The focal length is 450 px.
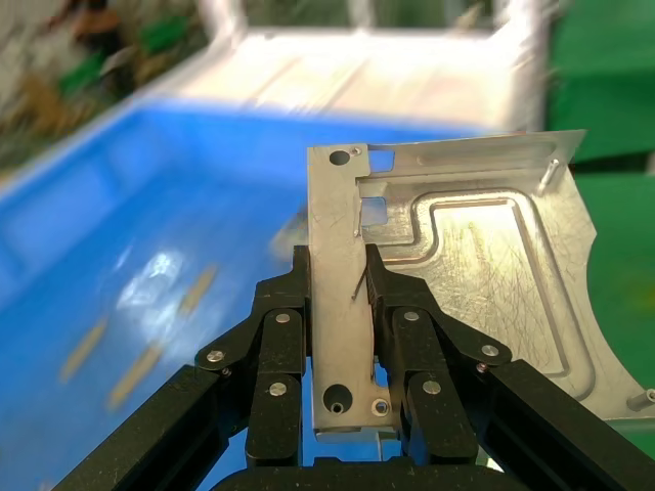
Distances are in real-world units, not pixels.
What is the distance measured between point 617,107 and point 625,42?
0.245 meters

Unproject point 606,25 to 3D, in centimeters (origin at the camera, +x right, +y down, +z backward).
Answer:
(89.6, -71.0, -147.5)

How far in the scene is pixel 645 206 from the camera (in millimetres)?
715

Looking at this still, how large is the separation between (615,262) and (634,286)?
5.0 cm

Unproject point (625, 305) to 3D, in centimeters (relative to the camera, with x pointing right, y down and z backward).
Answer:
(38.0, 7.7, -58.1)

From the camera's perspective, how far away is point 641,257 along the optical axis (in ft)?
2.084

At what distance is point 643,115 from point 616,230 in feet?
2.448

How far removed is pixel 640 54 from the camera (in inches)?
49.16

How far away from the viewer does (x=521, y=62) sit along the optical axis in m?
0.608

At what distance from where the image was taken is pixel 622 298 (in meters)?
0.591

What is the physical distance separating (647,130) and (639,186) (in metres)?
0.593

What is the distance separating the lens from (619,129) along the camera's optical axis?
124.0cm

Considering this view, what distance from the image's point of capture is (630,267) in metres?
0.627

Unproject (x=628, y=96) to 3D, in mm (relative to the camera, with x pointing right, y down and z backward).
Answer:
(804, -398, -1226)

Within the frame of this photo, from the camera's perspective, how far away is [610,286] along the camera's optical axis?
609 millimetres

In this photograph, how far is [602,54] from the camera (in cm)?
130.7
